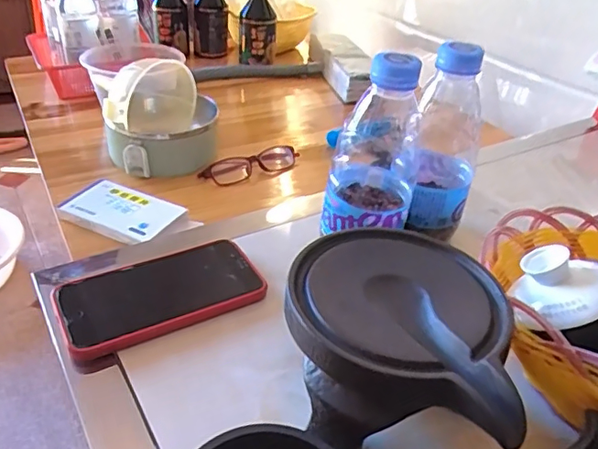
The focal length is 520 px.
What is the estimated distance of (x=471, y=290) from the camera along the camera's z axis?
28.5 cm

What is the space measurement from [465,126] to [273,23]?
0.64 metres

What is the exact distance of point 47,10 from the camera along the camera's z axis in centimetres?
87.6

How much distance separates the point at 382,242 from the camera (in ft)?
1.04

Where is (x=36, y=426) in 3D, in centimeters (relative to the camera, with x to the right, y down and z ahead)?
(-48.9, 37.6, 94.6)

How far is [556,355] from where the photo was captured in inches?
10.91

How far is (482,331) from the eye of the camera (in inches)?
10.33

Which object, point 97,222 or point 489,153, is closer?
point 97,222

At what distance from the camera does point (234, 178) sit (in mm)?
668

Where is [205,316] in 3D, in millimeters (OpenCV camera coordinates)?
(-63, 62, 350)

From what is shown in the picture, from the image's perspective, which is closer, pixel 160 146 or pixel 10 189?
pixel 160 146

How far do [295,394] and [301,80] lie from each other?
2.574 ft

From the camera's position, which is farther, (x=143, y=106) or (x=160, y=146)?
(x=143, y=106)

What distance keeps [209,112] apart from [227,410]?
475 millimetres

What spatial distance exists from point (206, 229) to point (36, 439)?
2.432ft

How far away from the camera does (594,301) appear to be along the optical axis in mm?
294

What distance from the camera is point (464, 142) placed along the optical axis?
1.353 feet

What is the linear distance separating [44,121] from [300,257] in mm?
652

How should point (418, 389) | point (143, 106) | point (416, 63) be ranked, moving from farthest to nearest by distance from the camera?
point (143, 106)
point (416, 63)
point (418, 389)

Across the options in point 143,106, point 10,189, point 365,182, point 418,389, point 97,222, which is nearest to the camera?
point 418,389

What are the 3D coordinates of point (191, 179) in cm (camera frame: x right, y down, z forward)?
(-13.5, -5.7, 64.9)

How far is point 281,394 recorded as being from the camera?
310 millimetres

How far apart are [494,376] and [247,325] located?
16.7cm
